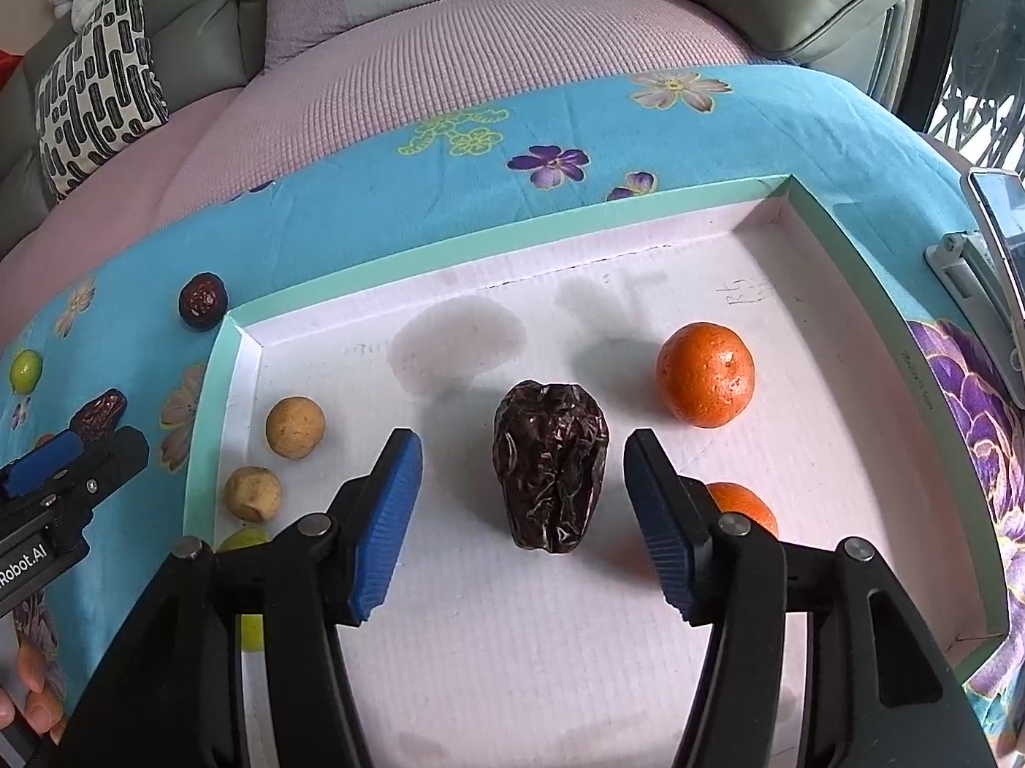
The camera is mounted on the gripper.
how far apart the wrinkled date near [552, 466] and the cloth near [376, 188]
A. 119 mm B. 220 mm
B. 220 mm
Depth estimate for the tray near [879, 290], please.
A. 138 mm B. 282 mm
A. 138 mm
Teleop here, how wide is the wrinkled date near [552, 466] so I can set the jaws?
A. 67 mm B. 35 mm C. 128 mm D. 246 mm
B. 35 mm
